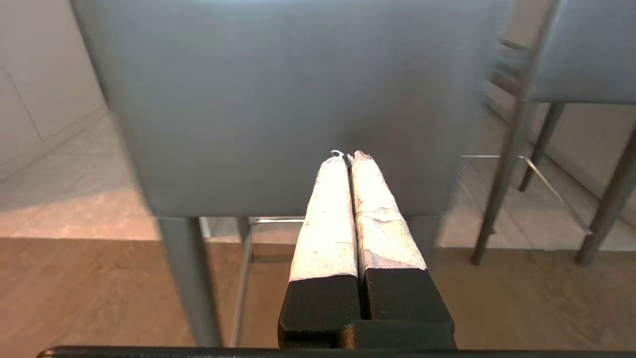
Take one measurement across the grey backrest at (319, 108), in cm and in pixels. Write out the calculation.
True span ≈ 36.1 cm
Edge pixels: (109, 108), (479, 108)
Apparent span = 479 - 109 = 370 px
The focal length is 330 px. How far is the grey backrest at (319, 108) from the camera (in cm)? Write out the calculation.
Depth = focal length · true span / apparent span = 330 · 36.1 / 370 = 32.2 cm
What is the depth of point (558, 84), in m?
0.74
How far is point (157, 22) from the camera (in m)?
0.27
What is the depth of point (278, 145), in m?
0.34
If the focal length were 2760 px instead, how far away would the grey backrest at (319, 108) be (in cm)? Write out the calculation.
Depth = focal length · true span / apparent span = 2760 · 36.1 / 370 = 269.3 cm
